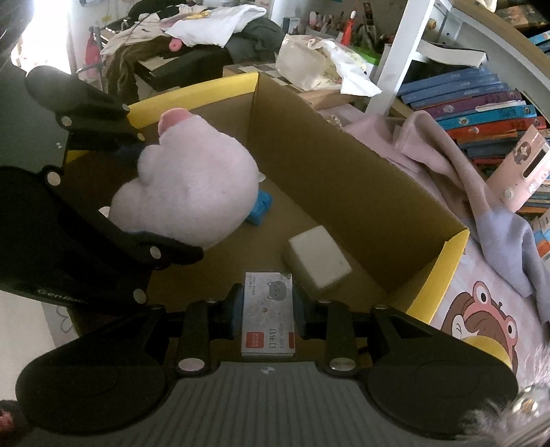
proximity winner the spot at (293, 173) vs the spot at (376, 38)	the spot at (293, 173)
3D distance between the spot at (278, 251) and the spot at (376, 38)	639 millimetres
farther from lens, the spot at (303, 193) or the spot at (324, 101)	the spot at (324, 101)
depth at the spot at (278, 251)	248 millimetres
the spot at (470, 269) observed depth	278 millimetres
the spot at (471, 298) distance to camera	250 millimetres
